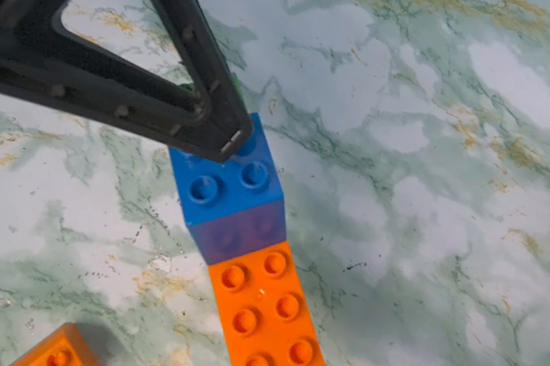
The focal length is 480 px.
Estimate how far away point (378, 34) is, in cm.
35.5
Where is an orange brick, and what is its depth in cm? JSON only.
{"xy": [269, 329], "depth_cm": 16.9}
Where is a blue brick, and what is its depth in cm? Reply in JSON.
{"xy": [231, 195], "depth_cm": 14.8}
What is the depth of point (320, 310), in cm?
27.3
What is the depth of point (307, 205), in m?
0.298
